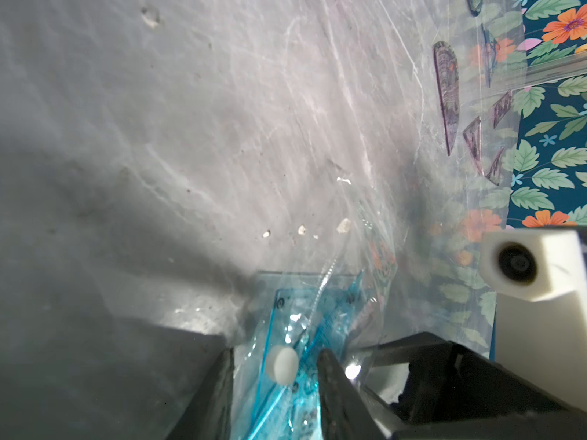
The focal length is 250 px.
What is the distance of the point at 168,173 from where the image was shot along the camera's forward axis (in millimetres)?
76

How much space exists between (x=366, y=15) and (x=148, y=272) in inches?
6.71

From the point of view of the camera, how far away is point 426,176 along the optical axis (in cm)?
22.7

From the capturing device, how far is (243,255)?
9.7 centimetres

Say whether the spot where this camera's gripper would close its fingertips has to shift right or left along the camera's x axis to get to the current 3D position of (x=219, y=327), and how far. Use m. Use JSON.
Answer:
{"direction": "left", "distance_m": 0.023}

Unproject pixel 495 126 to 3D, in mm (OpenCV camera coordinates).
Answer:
(323, -141, 416)

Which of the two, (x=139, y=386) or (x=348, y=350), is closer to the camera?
(x=139, y=386)

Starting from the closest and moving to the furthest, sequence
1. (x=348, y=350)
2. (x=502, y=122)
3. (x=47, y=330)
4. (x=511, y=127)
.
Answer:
1. (x=47, y=330)
2. (x=348, y=350)
3. (x=502, y=122)
4. (x=511, y=127)

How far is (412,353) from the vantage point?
16.1cm

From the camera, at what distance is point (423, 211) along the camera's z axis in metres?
0.23

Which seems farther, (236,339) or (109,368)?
(236,339)

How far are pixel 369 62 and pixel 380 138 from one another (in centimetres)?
4.3

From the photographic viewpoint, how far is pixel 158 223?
7.4cm

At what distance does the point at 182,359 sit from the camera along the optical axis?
82 millimetres

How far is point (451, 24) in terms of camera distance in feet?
0.81

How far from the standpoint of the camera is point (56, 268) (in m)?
0.06

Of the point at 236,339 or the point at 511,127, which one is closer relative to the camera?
the point at 236,339

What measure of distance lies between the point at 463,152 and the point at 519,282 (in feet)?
0.71

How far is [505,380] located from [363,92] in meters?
0.17

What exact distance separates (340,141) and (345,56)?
4.3 centimetres

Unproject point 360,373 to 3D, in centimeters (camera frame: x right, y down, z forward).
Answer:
(4.0, 8.8, 15.2)

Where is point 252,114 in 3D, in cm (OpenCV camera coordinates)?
(-1.7, -3.9, 9.6)

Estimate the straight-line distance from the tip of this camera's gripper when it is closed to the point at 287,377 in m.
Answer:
0.03

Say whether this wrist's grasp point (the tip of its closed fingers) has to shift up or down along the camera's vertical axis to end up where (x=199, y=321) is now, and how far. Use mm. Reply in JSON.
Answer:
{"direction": "up", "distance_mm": 17}

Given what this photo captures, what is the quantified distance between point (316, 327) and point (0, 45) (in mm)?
142

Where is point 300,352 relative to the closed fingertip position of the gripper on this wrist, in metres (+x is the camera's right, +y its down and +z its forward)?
(0.009, 0.011, 0.027)

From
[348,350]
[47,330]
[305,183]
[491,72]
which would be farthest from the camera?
[491,72]
